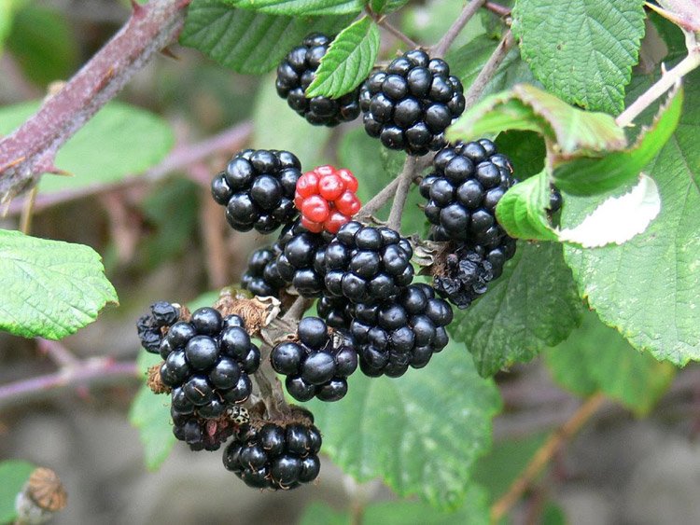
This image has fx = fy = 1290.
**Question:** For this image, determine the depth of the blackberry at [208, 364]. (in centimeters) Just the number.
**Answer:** 22.6

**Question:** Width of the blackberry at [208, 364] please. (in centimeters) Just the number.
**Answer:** 1.7

